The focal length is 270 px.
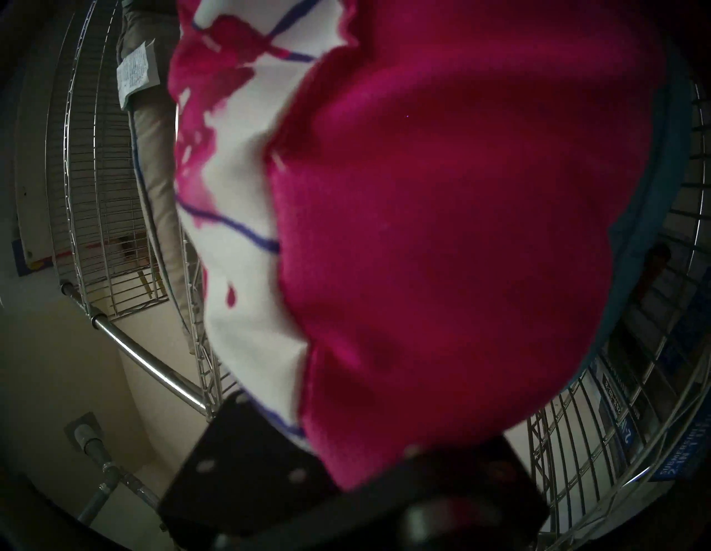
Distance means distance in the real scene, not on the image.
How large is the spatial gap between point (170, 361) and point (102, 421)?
1.09 meters

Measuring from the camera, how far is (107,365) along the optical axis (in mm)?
1629

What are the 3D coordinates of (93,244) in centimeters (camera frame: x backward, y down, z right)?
(-57.0, -7.3, -65.0)

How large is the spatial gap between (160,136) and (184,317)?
23.2 centimetres

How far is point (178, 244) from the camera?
0.31m

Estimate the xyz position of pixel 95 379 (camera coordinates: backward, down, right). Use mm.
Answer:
(-1549, 747, -1818)

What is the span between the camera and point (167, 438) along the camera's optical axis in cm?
171.6

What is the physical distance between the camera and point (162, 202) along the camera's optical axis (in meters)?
0.29

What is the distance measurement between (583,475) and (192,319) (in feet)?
1.21

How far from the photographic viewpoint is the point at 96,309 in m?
0.43

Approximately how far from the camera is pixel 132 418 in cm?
183.5

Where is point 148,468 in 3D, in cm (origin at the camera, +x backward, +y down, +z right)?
(-188.1, 168.8, -177.6)

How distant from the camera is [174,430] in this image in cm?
160.4

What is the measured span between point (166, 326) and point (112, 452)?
152.3 cm

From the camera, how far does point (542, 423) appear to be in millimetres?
300

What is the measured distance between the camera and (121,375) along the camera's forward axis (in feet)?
5.70

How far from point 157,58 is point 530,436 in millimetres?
618

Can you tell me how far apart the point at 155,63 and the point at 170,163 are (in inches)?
4.20
